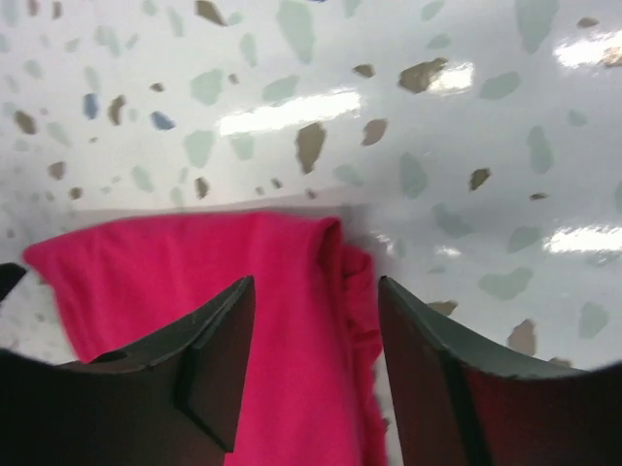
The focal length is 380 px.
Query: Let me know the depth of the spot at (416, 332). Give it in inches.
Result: 4
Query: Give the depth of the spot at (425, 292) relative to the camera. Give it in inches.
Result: 7
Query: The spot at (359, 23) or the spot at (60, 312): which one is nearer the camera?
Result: spot at (359, 23)
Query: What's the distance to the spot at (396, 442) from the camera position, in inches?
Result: 9
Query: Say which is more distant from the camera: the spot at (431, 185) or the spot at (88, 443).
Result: spot at (431, 185)
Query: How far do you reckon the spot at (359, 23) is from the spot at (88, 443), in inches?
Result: 6
